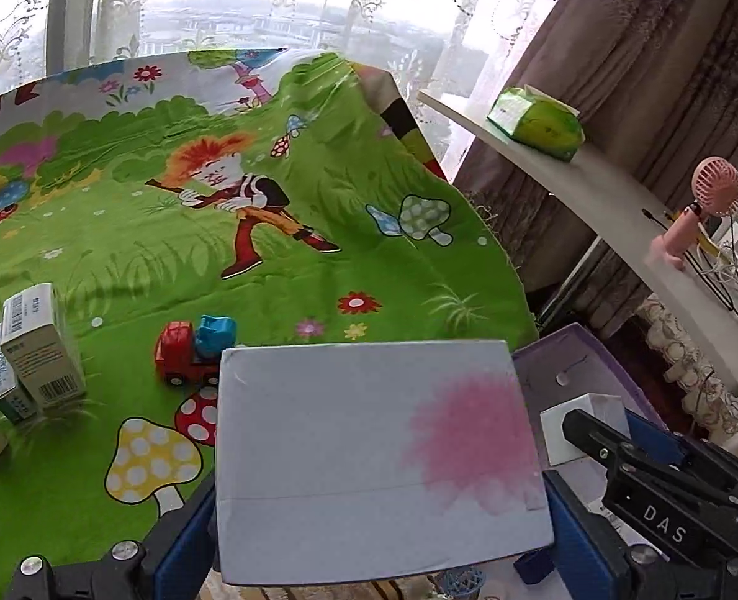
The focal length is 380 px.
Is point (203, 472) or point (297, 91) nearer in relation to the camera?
point (203, 472)

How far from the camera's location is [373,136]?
0.408m

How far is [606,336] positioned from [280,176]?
1.444 metres

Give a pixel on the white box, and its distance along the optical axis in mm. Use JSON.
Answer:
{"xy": [377, 463], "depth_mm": 88}

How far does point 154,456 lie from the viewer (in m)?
0.190

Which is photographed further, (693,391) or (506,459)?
(693,391)

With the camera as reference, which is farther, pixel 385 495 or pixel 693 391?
pixel 693 391

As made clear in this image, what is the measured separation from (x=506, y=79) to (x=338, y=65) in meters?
0.528

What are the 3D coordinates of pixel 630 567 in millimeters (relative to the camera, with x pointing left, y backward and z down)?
(-56, -52, 54)

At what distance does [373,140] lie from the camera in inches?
16.05

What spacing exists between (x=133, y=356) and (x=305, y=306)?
0.140 meters

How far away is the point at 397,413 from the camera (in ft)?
0.316

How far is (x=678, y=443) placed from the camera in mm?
153

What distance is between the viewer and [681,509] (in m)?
0.084

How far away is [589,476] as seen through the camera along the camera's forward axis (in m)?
0.353

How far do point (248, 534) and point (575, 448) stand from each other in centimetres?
17.4

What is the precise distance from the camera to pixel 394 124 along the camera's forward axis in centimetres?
41.0

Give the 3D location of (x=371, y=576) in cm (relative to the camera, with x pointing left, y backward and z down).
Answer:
(0.0, -7.2, 6.3)
